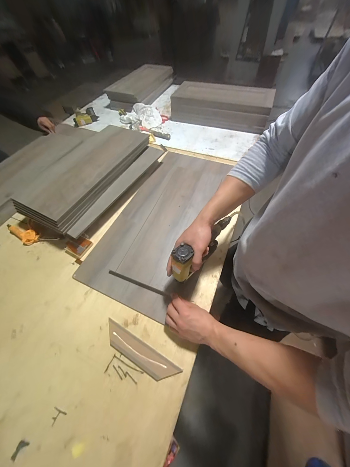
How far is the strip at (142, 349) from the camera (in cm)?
42.4
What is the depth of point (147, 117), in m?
0.986
